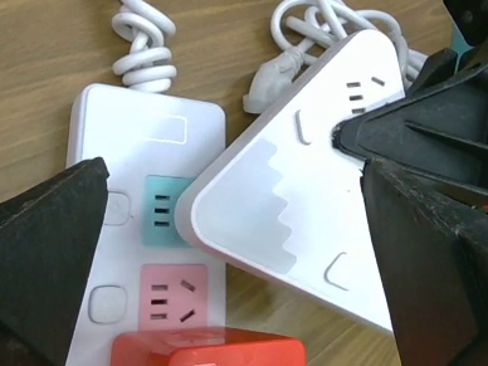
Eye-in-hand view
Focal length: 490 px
What is the current distance between the fingertips and the teal socket block seen at x=162, y=189 in m? Answer: 0.101m
